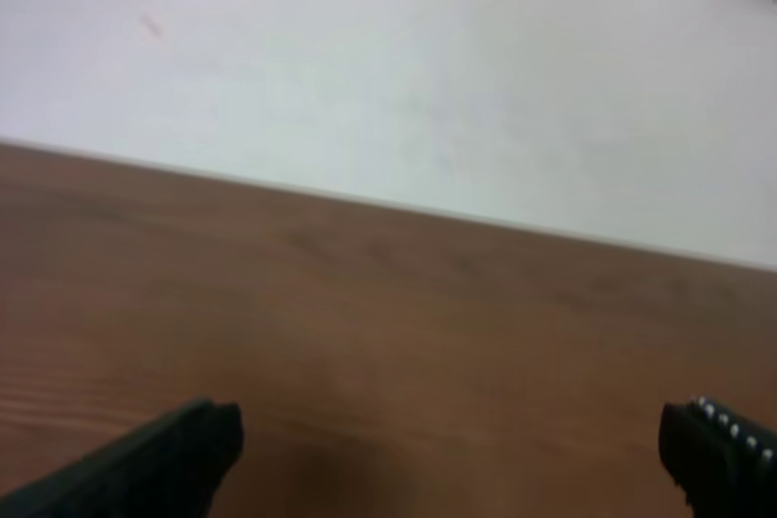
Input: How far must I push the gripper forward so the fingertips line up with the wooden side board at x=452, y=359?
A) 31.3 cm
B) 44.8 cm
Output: A
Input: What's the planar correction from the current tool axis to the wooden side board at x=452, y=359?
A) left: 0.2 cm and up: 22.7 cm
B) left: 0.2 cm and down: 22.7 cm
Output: B
